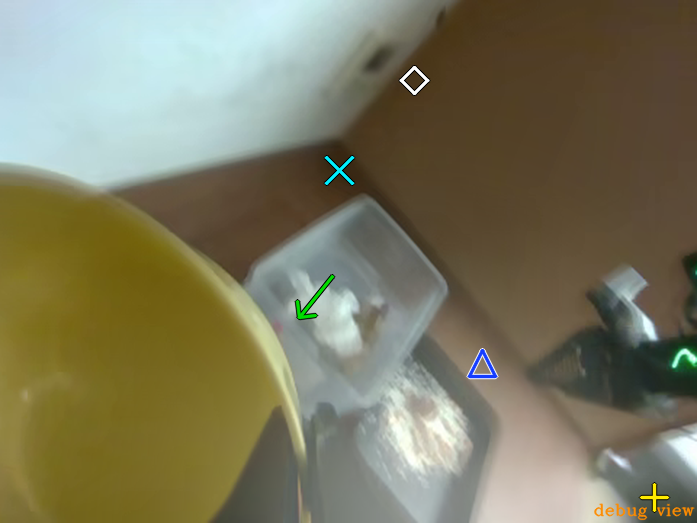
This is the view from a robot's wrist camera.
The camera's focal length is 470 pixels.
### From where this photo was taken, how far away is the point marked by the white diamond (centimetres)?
Close to 93.4 cm.

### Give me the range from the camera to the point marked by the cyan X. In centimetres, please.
95.9 cm, roughly.

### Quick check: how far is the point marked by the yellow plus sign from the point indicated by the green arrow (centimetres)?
The distance is about 217.0 cm.

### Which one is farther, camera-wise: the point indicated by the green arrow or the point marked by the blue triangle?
The point marked by the blue triangle is the more distant one.

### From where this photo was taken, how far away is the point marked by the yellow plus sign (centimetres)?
I'd estimate 206.0 cm.

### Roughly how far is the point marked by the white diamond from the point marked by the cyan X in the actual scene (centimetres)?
Around 22.6 cm, point to point.

